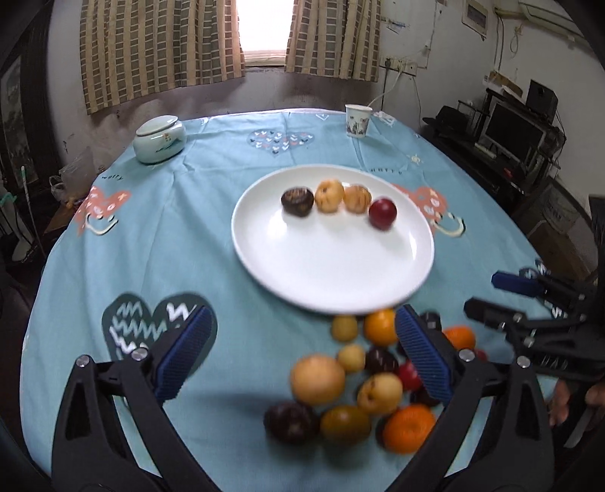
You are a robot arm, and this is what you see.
If you measured from the camera, would point (x=267, y=64) or point (x=205, y=200) be closer?
Answer:
Point (x=205, y=200)
Estimate the distance from the camera to point (x=113, y=274).
Answer:
0.226 metres
does point (x=248, y=277) sit closer to the lens than point (x=220, y=122) does
(Y/N)
Answer:
Y
What's the range from the camera to point (x=251, y=433)?
Answer:
0.139 metres
distance from camera to point (x=427, y=409)?
Answer:
0.132 metres
